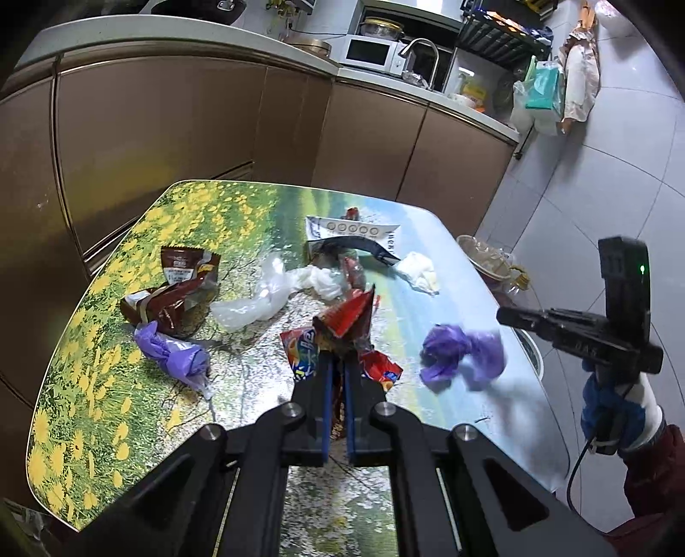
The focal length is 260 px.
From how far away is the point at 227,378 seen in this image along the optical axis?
198mm

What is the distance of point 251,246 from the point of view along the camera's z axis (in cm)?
33.3

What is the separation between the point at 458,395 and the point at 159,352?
275mm

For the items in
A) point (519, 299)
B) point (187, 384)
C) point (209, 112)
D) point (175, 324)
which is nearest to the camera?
point (187, 384)

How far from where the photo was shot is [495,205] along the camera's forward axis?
1034mm

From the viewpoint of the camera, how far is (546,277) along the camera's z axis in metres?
0.724

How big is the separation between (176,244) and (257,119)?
0.517 metres

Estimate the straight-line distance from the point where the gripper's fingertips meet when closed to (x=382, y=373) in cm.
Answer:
2.6

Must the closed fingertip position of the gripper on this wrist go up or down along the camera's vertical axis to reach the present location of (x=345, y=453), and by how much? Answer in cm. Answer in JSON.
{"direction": "down", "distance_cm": 9.1}

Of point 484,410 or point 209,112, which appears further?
point 209,112

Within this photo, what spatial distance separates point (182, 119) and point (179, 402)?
49.5 cm

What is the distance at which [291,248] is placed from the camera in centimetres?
34.8

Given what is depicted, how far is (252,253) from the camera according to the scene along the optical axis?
0.324 m

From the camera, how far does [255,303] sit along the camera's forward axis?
0.228 meters

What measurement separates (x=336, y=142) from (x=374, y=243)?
1.041 metres

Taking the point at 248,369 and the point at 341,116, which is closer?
the point at 248,369

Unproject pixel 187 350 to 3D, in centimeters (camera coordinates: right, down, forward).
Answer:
(-11.6, 4.8, 17.5)

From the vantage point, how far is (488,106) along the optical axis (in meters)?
1.127

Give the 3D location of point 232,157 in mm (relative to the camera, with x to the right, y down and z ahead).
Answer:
(-280, -346, 592)

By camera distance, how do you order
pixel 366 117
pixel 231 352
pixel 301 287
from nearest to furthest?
1. pixel 231 352
2. pixel 301 287
3. pixel 366 117

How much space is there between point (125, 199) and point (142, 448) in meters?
0.406

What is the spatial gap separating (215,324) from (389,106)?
117.9cm

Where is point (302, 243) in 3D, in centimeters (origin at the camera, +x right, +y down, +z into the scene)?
(-5.1, -6.3, 36.1)

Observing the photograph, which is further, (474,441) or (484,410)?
(484,410)

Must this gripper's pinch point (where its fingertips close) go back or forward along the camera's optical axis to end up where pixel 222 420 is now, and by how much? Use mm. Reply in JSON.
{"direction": "forward", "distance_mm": 39}

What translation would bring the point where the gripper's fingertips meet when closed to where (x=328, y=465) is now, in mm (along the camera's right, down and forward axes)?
(-8, 96, 33)

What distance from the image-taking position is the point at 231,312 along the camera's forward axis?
203 millimetres
